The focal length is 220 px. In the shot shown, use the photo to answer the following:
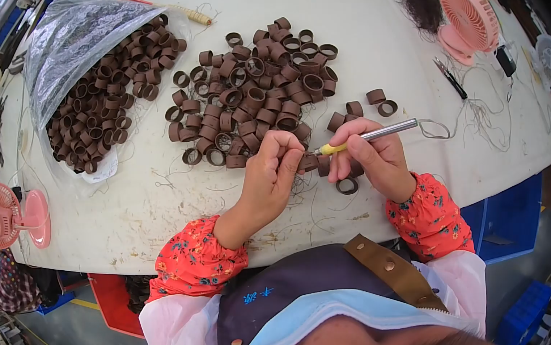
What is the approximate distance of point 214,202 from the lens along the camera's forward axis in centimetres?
35.2

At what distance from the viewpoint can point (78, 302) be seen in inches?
38.87

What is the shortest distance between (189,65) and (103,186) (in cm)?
30.6

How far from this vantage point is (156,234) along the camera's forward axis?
1.165 ft

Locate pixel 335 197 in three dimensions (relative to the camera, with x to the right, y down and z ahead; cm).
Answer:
(9.6, 3.8, 34.0)

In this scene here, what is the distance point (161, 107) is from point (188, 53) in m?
0.12

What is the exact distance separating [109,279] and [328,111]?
1.25 m

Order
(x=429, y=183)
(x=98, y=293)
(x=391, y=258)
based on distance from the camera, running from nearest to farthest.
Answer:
(x=391, y=258)
(x=429, y=183)
(x=98, y=293)

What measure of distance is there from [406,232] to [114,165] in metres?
0.53

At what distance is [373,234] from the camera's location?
1.104 ft

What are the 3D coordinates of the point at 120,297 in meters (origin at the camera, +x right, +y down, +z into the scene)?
(-0.823, 0.669, 0.834)

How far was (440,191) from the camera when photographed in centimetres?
25.0

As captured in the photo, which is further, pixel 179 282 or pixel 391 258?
pixel 179 282

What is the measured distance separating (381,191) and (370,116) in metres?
0.16

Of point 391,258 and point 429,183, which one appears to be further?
point 429,183

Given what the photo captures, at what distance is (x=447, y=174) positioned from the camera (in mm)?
321

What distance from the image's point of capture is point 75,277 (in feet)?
3.26

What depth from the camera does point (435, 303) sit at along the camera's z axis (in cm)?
15.3

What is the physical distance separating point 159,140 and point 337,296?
0.38 metres

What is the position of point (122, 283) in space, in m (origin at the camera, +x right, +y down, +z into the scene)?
(-0.836, 0.609, 0.895)

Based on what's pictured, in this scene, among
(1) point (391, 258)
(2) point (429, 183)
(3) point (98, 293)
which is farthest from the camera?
(3) point (98, 293)

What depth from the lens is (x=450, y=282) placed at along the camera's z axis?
0.18 metres
